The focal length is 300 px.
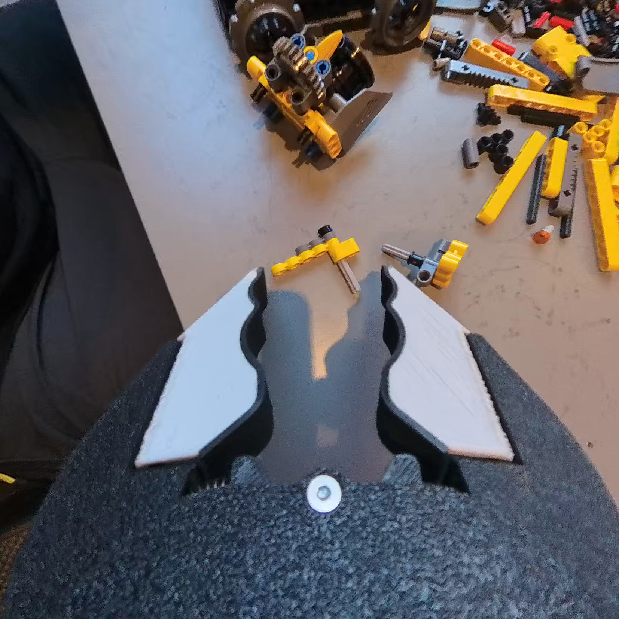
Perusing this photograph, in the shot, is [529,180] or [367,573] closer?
[367,573]

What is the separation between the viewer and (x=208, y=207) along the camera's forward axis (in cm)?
16.6

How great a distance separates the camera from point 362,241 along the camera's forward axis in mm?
167

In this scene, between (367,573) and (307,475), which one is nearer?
(367,573)

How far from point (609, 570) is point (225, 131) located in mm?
213

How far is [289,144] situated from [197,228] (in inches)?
2.84

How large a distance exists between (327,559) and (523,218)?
0.20 metres

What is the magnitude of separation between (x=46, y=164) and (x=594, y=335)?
0.42 m

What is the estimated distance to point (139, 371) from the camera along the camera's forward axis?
0.24 meters

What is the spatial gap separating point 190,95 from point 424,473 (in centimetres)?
21.5

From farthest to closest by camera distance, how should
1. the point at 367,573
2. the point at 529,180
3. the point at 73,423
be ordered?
the point at 73,423 → the point at 529,180 → the point at 367,573

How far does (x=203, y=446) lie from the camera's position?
65 millimetres

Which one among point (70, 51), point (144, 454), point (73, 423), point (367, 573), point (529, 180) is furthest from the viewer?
point (70, 51)

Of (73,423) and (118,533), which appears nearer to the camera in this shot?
(118,533)

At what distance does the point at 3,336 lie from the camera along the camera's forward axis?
228 mm

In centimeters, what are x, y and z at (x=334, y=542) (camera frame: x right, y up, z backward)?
(0.4, -3.5, -4.7)

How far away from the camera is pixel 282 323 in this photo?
15.9cm

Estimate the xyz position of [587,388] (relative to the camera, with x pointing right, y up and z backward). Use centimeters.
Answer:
(15.4, -4.3, -15.9)

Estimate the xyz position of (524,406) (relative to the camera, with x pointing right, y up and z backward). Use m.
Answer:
(0.052, -0.023, -0.070)

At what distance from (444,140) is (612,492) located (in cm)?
21.5

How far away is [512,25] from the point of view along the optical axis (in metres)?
0.19

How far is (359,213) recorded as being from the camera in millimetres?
169

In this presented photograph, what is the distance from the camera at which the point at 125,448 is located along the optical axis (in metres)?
0.07
